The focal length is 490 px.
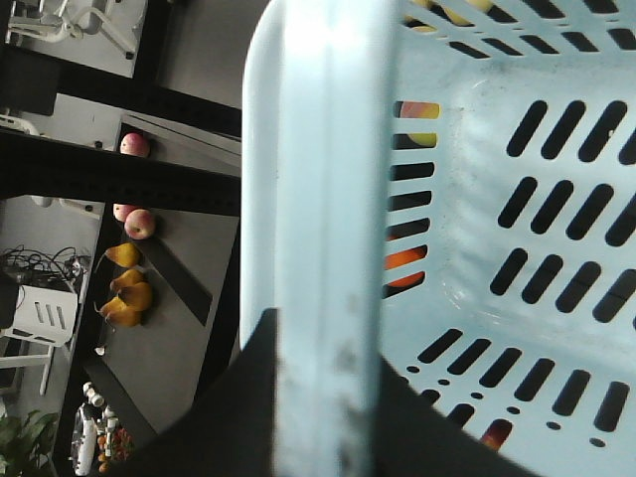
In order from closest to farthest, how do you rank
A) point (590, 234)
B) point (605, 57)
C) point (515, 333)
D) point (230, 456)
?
point (230, 456), point (605, 57), point (590, 234), point (515, 333)

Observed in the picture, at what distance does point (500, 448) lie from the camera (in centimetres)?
22.0

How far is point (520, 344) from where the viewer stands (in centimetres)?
27.9

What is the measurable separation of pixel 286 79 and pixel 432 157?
0.741 ft

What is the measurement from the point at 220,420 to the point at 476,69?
9.82 inches

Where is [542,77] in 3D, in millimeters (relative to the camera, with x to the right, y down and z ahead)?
(123, -74, 261)

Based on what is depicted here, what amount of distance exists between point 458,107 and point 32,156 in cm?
57.7

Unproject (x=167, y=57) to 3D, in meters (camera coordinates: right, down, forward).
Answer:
(-0.400, -0.459, 1.408)

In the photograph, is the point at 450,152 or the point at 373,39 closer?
the point at 373,39

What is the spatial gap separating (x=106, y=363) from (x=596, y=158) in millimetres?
1558

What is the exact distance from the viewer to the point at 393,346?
0.964 ft

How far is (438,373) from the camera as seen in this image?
26.4 cm

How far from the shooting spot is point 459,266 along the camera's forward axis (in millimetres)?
305

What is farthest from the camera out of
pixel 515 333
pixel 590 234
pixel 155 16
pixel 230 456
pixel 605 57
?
pixel 155 16

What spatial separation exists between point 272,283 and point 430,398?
0.133 metres

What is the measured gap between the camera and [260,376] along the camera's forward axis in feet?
0.269

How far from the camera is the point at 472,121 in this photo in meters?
0.283

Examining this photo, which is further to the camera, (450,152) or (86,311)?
(86,311)

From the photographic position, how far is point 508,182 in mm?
282

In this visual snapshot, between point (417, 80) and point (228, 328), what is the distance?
812mm

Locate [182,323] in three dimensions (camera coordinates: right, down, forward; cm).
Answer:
(-30.6, 25.7, 120.2)

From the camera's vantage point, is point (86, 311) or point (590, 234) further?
point (86, 311)

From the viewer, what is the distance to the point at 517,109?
27.1cm
